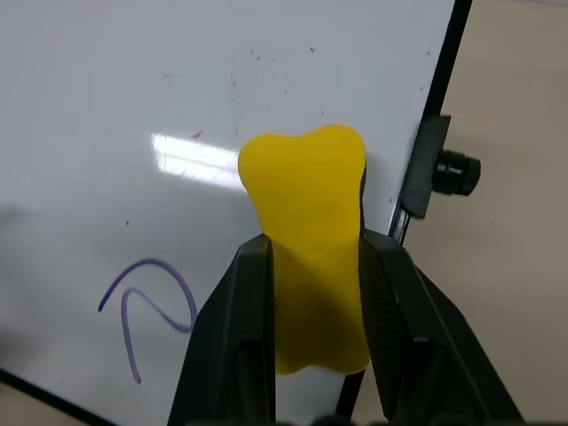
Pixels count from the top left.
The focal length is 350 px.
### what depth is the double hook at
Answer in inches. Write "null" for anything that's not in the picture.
null

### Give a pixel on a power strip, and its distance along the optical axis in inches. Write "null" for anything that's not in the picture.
null

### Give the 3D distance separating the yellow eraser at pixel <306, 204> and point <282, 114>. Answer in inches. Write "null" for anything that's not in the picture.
~1.6 inches

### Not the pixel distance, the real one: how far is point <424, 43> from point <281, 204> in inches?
~2.8 inches

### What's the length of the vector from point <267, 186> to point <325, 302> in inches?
~1.4 inches

